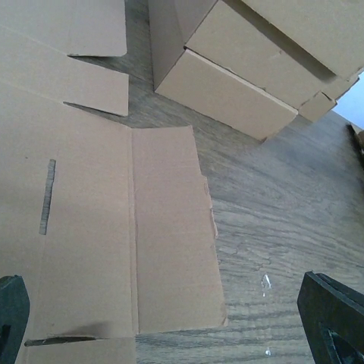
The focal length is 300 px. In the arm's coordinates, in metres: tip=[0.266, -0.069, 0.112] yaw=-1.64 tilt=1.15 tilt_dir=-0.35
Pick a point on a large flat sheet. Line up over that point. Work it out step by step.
Large flat sheet: at (7, 152)
Spot straight below the gripper: (70, 338)
Offset right in the picture ≈ -0.063 m
Offset up in the picture ≈ 0.110 m
Picture right, in the arm's axes = (cos(yaw), sin(yaw)) = (cos(-1.64), sin(-1.64)) = (-0.069, -0.998)
Picture up, in the arm's axes = (-sin(yaw), cos(yaw)) = (0.998, -0.069)
Move = offset right × picture right + offset up × picture up = -0.063 × (-0.069, -0.998) + 0.110 × (0.998, -0.069) = (0.114, 0.055) m
New position = tip + move = (0.266, -0.069) + (0.114, 0.055) = (0.380, -0.014) m
Distance to move = √(0.114² + 0.055²) = 0.127 m
Lined up before moving (within 0.02 m)? 0.127 ≥ 0.02, so no
